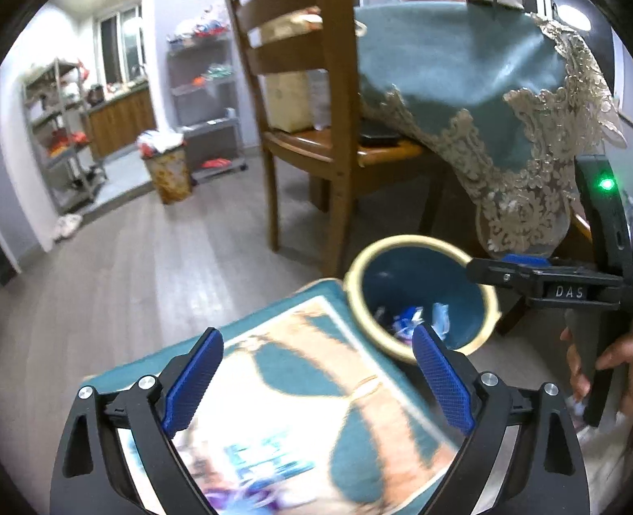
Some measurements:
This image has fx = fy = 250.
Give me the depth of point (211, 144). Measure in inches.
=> 50.2 in
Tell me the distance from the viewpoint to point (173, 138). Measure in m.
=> 1.000 m
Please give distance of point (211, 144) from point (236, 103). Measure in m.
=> 0.285 m
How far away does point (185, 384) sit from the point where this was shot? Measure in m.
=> 0.071 m
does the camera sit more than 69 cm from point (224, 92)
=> yes
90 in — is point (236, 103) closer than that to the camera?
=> yes
